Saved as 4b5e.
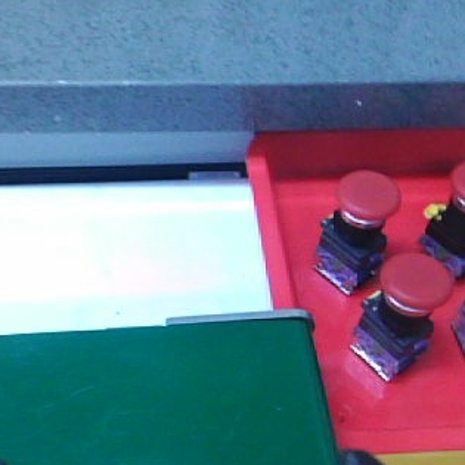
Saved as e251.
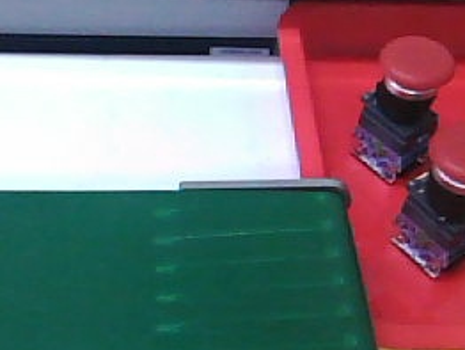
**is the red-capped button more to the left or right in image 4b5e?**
Right

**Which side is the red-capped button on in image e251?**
Right

